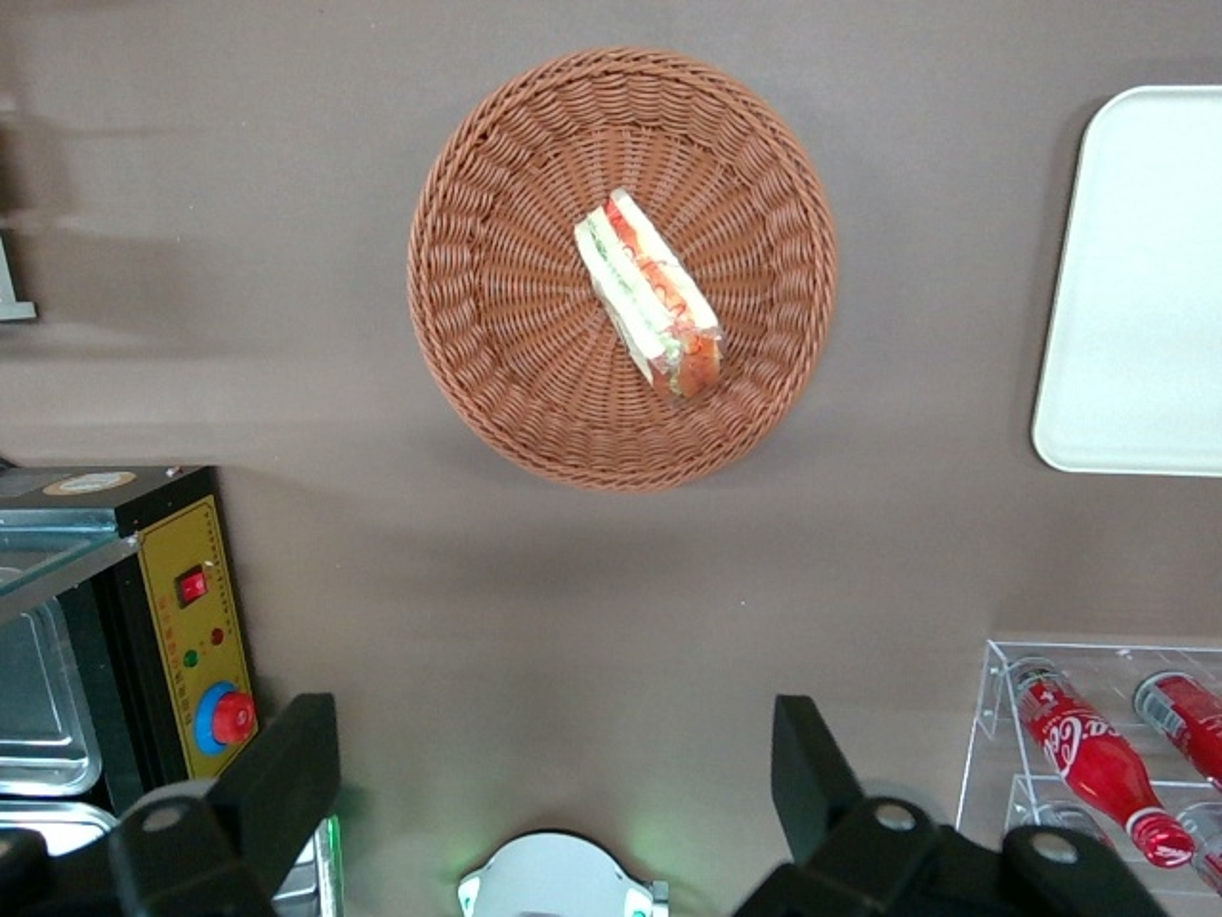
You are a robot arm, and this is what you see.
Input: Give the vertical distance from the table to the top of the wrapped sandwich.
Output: about 5.3 in
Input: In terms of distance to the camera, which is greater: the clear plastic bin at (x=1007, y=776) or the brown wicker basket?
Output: the clear plastic bin
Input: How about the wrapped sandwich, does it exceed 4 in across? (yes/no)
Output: no
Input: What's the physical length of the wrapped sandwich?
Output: about 5.7 in
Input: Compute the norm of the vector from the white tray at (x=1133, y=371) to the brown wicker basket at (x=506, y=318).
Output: about 18.2 in
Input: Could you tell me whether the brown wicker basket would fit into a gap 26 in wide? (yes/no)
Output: yes
